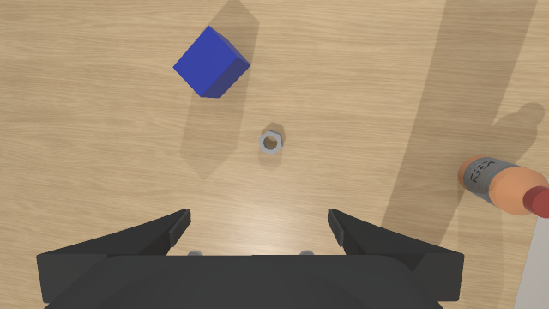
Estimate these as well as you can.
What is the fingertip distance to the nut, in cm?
27.0cm

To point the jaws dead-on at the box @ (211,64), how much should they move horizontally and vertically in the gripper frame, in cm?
left 6.8cm, up 10.8cm

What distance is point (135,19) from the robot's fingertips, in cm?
41.5cm

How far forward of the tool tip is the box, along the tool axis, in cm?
21.7cm

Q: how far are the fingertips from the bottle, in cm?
30.7cm

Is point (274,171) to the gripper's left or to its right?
right

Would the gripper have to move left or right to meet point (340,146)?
right

